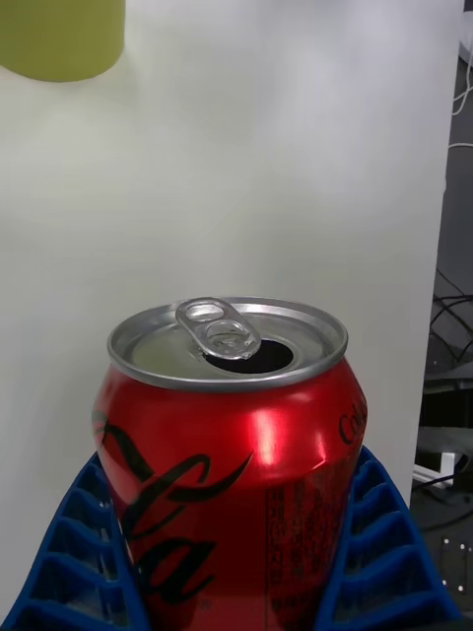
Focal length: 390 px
> Estimate how far the spot at pixel (447, 209) lies from the spot at pixel (303, 197) in the physical scene. I need it in inches. Number only.
56.1
> Estimate how far the spot at pixel (257, 29) lies from the spot at pixel (235, 241) in the physical scene. I need it in inches. Number only.
13.8
> Estimate how far the spot at pixel (353, 269) lies from the spot at pixel (108, 331) in the physical scene. I need it in inches. Number only.
10.1
> Estimate the camera's range to the spot at pixel (235, 241). I need it in inches. Number only.
15.6
